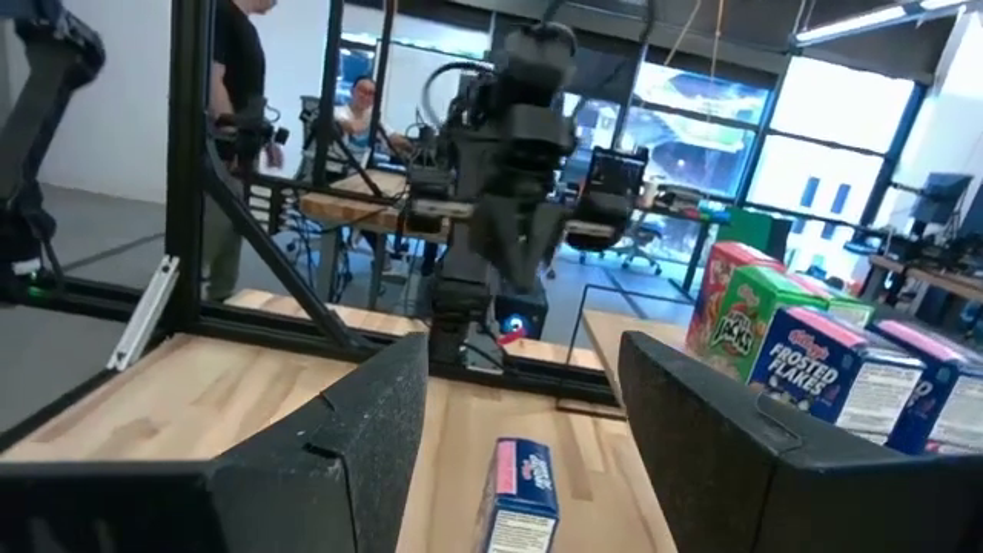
Q1. What is the distance that the fingertips are from the green cereal box located at 762,291?
A) 21.8 centimeters
B) 36.2 centimeters
C) 59.9 centimeters
D) 99.2 centimeters
A1. B

Q2. How do I get my jaws over to the blue box located at 940,423? Need all three directions.
A) left: 25.2 centimeters; down: 12.8 centimeters; forward: 14.2 centimeters
B) left: 25.2 centimeters; up: 12.8 centimeters; forward: 14.2 centimeters
C) right: 25.2 centimeters; up: 12.8 centimeters; forward: 14.2 centimeters
D) right: 25.2 centimeters; down: 12.8 centimeters; forward: 14.2 centimeters
A2. D

